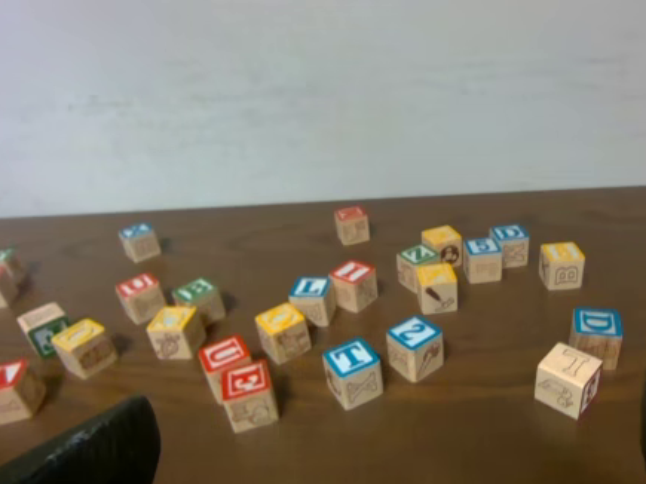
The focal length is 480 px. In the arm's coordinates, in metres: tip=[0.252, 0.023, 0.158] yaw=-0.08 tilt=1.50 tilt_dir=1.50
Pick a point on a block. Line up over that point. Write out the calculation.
Block: at (568, 370)
Spot straight below the gripper: below the image
Error right in the image ≈ 0.092 m
Error up in the image ≈ 0.165 m
Image right, in the arm's axes = (cos(yaw), sin(yaw)) = (cos(-0.08), sin(-0.08)) = (0.997, -0.080)
Image up, in the arm's axes = (-sin(yaw), cos(yaw)) = (0.080, 0.997)
Move = error right × image right + error up × image up = 0.092 × (0.997, -0.080) + 0.165 × (0.080, 0.997) = (0.105, 0.157) m
Goal = tip + move = (0.252, 0.023) + (0.105, 0.157) = (0.357, 0.180) m
Distance to move = √(0.105² + 0.157²) = 0.189 m
Lined up before moving (within 0.02 m)? 0.189 ≥ 0.02, so no
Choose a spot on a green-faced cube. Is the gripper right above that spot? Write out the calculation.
Green-faced cube: at (198, 294)
Spot straight below the gripper: below the image
Error right in the image ≈ -0.183 m
Error up in the image ≈ 0.275 m
Image right, in the arm's axes = (cos(yaw), sin(yaw)) = (cos(-0.08), sin(-0.08)) = (0.997, -0.080)
Image up, in the arm's axes = (-sin(yaw), cos(yaw)) = (0.080, 0.997)
Move = error right × image right + error up × image up = -0.183 × (0.997, -0.080) + 0.275 × (0.080, 0.997) = (-0.160, 0.289) m
Goal = tip + move = (0.252, 0.023) + (-0.160, 0.289) = (0.092, 0.312) m
Distance to move = √((-0.160)² + 0.289²) = 0.330 m
Lined up (within 0.02 m)? 0.330 ≥ 0.02, so no
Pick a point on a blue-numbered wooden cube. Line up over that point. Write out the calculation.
Blue-numbered wooden cube: at (597, 324)
Spot straight below the gripper: below the image
Error right in the image ≈ 0.125 m
Error up in the image ≈ 0.207 m
Image right, in the arm's axes = (cos(yaw), sin(yaw)) = (cos(-0.08), sin(-0.08)) = (0.997, -0.080)
Image up, in the arm's axes = (-sin(yaw), cos(yaw)) = (0.080, 0.997)
Move = error right × image right + error up × image up = 0.125 × (0.997, -0.080) + 0.207 × (0.080, 0.997) = (0.141, 0.196) m
Goal = tip + move = (0.252, 0.023) + (0.141, 0.196) = (0.393, 0.219) m
Distance to move = √(0.141² + 0.196²) = 0.241 m
Lined up before moving (within 0.02 m)? 0.241 ≥ 0.02, so no
